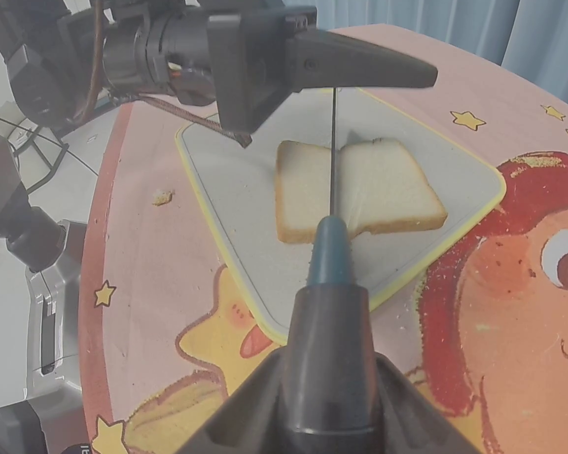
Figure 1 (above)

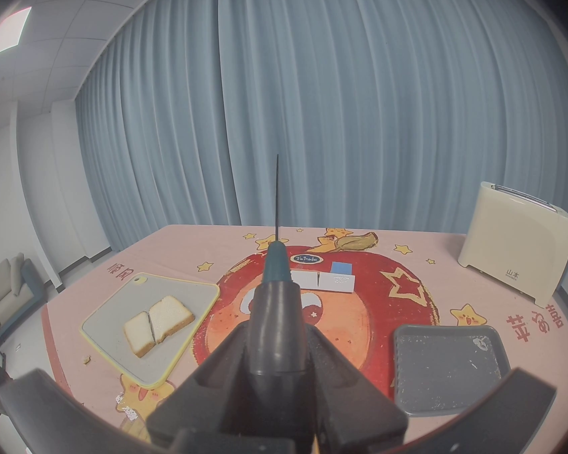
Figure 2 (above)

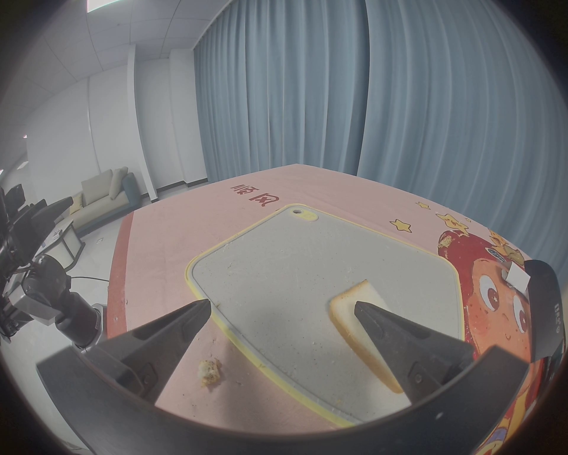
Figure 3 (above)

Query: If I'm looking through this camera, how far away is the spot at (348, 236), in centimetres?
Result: 18.1
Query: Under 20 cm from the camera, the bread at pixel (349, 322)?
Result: Yes
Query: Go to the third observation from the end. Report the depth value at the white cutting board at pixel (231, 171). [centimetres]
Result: 20.0
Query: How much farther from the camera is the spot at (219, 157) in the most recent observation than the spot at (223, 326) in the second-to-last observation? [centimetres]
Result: 199.5
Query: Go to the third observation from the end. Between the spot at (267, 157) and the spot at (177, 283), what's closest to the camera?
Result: spot at (177, 283)
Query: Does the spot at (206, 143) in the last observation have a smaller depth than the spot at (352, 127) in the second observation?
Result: No
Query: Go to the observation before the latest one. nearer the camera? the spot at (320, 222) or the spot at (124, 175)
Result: spot at (320, 222)
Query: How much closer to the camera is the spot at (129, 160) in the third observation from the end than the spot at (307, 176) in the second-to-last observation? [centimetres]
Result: 65.1
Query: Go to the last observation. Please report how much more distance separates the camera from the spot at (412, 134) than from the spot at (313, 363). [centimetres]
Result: 48.8
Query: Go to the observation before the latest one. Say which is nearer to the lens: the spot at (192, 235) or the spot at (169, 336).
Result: spot at (169, 336)
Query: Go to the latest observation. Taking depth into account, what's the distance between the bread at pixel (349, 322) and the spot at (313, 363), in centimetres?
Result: 3.5
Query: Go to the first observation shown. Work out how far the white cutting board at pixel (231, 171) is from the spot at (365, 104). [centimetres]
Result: 14.7
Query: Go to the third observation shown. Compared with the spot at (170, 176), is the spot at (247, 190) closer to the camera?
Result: Yes
